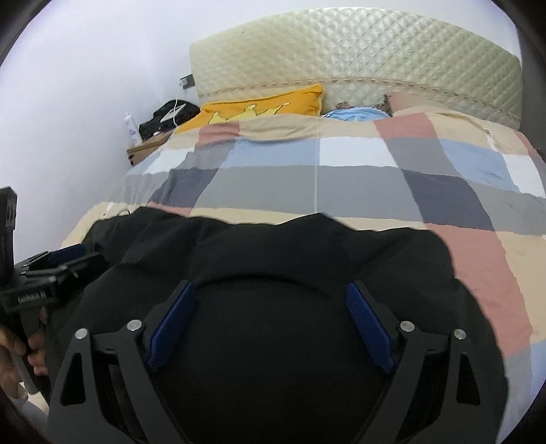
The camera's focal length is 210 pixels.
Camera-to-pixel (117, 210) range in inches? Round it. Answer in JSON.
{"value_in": 20}
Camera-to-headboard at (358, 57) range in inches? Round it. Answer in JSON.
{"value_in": 23}
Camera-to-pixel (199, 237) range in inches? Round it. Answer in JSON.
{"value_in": 6}
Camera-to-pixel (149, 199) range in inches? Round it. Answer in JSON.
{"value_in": 20}
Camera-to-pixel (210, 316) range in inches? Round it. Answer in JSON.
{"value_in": 4}
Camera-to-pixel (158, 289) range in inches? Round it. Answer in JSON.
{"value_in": 5}
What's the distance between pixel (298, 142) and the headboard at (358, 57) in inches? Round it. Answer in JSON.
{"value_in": 21}
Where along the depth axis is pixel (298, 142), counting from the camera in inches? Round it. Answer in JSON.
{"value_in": 22}
